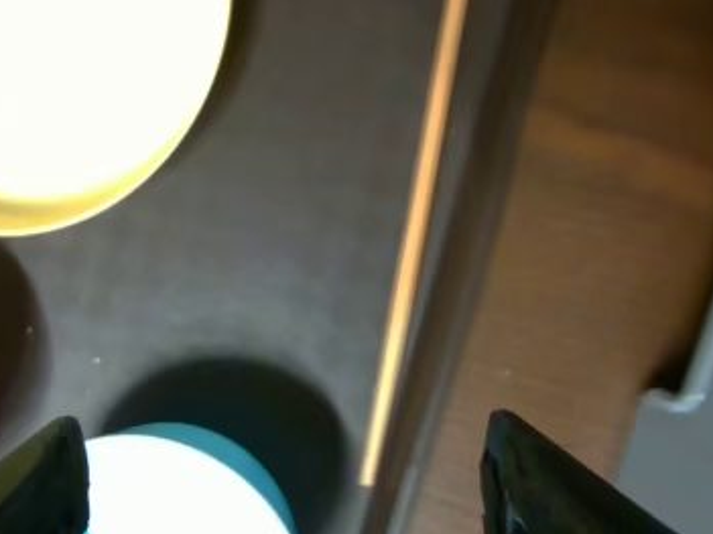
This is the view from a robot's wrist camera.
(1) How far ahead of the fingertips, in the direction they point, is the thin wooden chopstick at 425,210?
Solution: 6.3 in
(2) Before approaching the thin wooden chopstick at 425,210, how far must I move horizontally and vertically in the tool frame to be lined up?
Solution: Right: 2.2 in, down: 1.0 in
